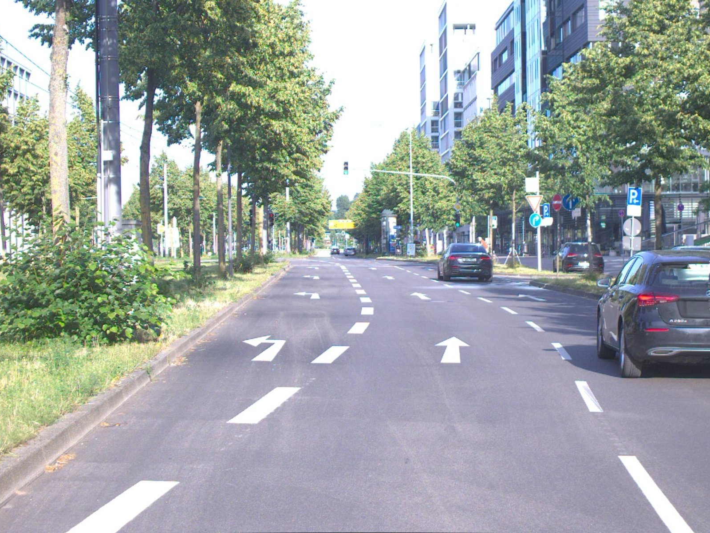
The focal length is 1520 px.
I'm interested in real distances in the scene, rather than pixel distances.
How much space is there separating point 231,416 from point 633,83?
2760 cm

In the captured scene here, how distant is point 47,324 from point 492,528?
11.5 meters

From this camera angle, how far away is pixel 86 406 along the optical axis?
12.4m

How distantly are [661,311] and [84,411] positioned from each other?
6716 mm

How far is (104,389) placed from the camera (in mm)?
13319

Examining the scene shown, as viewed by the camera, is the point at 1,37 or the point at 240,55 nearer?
the point at 240,55

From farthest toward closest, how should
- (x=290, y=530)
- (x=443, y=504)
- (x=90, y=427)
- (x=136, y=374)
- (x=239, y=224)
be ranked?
(x=239, y=224) > (x=136, y=374) > (x=90, y=427) > (x=443, y=504) > (x=290, y=530)

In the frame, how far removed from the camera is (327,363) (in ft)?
61.8

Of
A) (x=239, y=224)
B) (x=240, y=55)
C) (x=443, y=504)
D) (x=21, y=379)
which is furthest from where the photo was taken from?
(x=239, y=224)

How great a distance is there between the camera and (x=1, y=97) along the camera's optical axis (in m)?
57.1

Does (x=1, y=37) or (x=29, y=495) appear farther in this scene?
(x=1, y=37)

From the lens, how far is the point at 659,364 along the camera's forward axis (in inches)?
633

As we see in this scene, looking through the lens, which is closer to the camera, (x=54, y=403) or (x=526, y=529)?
(x=526, y=529)

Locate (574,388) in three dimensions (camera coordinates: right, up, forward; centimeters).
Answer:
(233, -129, 1610)

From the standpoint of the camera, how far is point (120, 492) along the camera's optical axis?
934cm

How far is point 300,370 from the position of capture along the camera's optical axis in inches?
709

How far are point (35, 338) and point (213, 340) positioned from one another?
157 inches

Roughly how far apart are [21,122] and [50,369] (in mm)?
45633

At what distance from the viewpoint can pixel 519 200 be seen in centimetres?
7838

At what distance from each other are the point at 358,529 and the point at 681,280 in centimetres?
877

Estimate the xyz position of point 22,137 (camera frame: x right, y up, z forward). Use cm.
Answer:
(-1493, 573, 6821)

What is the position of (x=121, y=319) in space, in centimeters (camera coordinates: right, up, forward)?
(-290, -65, 1885)

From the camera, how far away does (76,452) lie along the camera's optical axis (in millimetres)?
10764
